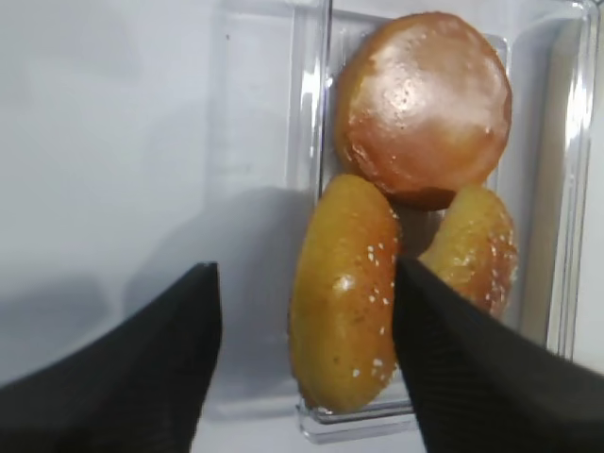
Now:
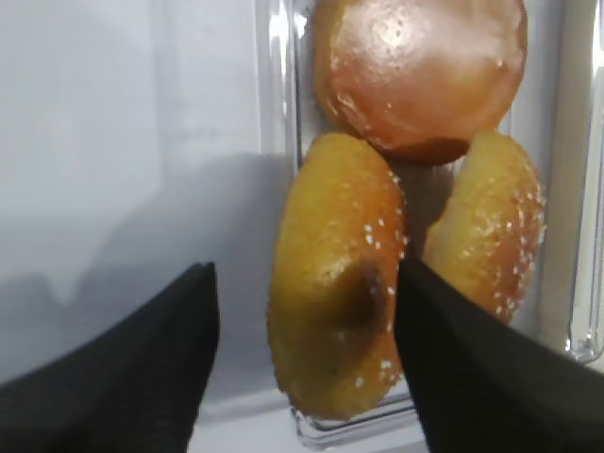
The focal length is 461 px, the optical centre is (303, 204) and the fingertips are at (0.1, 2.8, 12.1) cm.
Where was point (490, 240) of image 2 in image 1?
[466, 269]
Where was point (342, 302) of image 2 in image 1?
[348, 303]
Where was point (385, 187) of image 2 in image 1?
[386, 219]
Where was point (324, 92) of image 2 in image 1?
[341, 142]
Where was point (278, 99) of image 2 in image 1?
[305, 145]
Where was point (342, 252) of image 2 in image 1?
[349, 264]
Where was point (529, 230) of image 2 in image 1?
[501, 266]
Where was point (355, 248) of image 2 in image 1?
[359, 262]
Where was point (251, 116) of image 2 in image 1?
[281, 156]
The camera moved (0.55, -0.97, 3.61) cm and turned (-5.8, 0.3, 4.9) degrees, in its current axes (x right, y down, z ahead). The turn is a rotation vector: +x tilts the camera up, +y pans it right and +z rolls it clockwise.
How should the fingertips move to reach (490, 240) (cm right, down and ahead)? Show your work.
Same point in image 1: (466, 269)
Lens distortion: small
Corrected for the turn = (466, 269) rotated by (5.8, -0.3, -4.9) degrees = (465, 208)
Parallax in y = 208 - 240 = -32 px
Pixels from centre = 208 - 204 = 4 px
Depth = (focal length × move down - pixels from centre × move ahead) / parallax = (461 × (-0.97) - 4 × 3.61) / (-32) = (-447.17 - 14.44) / (-32) = -461.61 / (-32) = 14.4 cm
Right of the camera = (x - centre x) × depth / focal length = (490 - 303) × 14.4 / 461 = 5.8 cm
Down from the camera = (y - centre y) × depth / focal length = (240 - 204) × 14.4 / 461 = 1.1 cm
Offset = (right, down, depth) - fingertips = (5.8, 1.1, 14.4) - (0.1, 2.8, 12.1) = (5.7, -1.7, 2.3) cm
Between the fingers? no
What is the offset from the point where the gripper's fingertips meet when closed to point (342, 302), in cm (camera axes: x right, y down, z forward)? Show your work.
Same point in image 1: (348, 303)
Lens distortion: small
Corrected for the turn = (348, 303) rotated by (5.8, -0.3, -4.9) degrees = (351, 251)
Parallax in y = 251 - 302 = -51 px
Pixels from centre = 251 - 204 = 47 px
Depth = (focal length × move down - pixels from centre × move ahead) / parallax = (461 × (-0.97) - 47 × 3.61) / (-51) = (-447.17 - 169.67) / (-51) = -616.84 / (-51) = 12.1 cm
Right of the camera = (x - centre x) × depth / focal length = (342 - 303) × 12.1 / 461 = 1.0 cm
Down from the camera = (y - centre y) × depth / focal length = (302 - 204) × 12.1 / 461 = 2.6 cm
Offset = (right, down, depth) - fingertips = (1.0, 2.6, 12.1) - (0.1, 2.8, 12.1) = (0.9, -0.2, 0.0) cm
Between the fingers? yes
